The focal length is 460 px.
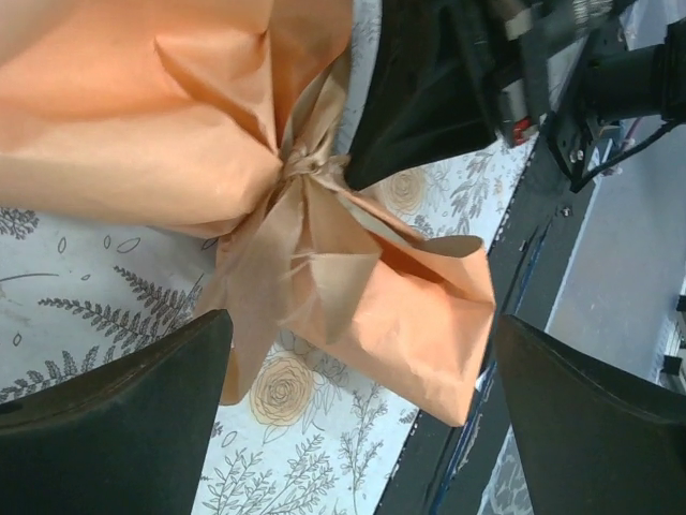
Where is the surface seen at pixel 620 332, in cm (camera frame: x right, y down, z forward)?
(35.0, 9.4, 55.7)

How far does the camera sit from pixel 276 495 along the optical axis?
0.815 ft

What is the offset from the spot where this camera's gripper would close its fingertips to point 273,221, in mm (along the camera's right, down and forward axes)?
(-32, -33, 21)

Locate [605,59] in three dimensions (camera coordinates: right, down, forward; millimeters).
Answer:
(253, -191, 428)

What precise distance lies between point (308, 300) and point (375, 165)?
0.090 metres

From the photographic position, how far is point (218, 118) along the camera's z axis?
166mm

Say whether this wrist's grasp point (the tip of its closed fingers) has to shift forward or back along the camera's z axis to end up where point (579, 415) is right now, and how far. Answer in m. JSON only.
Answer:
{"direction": "back", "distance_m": 0.061}

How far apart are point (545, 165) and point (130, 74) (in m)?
0.359

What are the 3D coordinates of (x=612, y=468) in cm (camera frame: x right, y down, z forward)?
(4.6, 3.6, 7.5)

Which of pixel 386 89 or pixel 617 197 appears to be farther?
pixel 617 197

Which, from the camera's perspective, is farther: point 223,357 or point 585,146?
point 585,146

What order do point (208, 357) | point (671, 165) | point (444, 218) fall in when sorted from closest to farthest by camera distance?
point (208, 357) → point (444, 218) → point (671, 165)

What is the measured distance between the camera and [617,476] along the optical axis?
7.4 centimetres

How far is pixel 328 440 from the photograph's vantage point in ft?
0.886

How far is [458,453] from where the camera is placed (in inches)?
13.74

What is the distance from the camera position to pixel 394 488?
1.011 feet

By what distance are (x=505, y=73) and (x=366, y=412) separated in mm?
208

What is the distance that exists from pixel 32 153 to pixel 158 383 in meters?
0.074

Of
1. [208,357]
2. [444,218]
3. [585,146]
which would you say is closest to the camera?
[208,357]

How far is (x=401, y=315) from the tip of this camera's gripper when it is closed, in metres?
0.065

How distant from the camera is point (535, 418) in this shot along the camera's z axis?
11.1 centimetres

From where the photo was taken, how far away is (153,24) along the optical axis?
16.0 centimetres

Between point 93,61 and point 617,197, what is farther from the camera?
point 617,197

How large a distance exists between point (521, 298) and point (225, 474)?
0.279 metres

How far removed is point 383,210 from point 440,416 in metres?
0.110

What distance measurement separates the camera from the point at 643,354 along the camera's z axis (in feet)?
2.036

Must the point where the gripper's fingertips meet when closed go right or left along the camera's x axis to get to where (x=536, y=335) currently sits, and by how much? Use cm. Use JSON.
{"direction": "right", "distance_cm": 4.3}
